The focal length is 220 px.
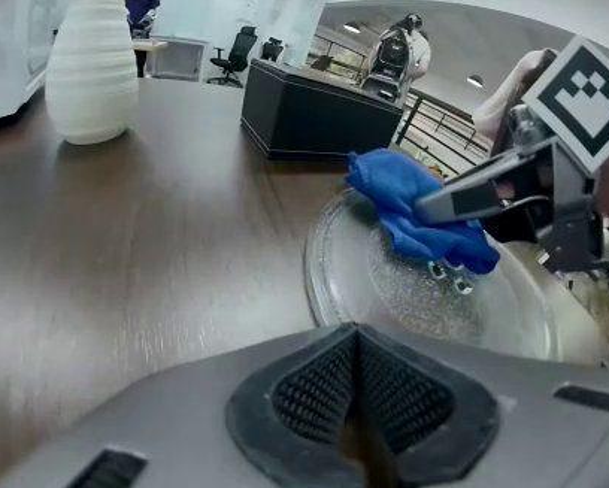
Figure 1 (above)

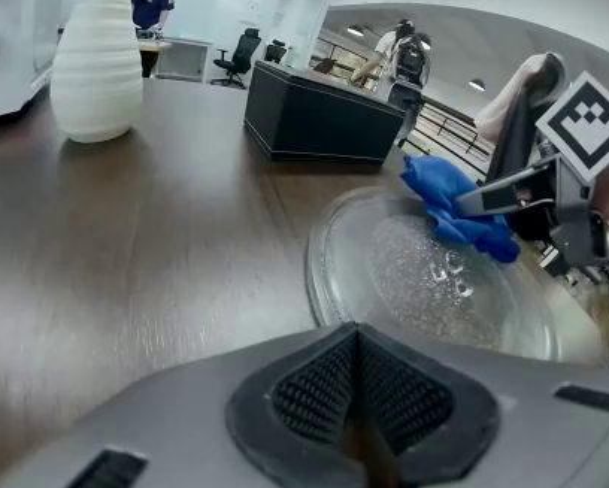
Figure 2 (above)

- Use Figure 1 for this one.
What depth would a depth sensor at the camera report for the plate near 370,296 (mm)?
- 143 millimetres
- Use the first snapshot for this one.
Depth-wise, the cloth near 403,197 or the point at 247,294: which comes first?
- the point at 247,294
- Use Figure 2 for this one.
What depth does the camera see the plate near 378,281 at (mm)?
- 154 millimetres
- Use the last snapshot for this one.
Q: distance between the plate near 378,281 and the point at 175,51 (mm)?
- 4562 millimetres
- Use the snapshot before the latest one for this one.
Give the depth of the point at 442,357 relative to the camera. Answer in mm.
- 69 millimetres
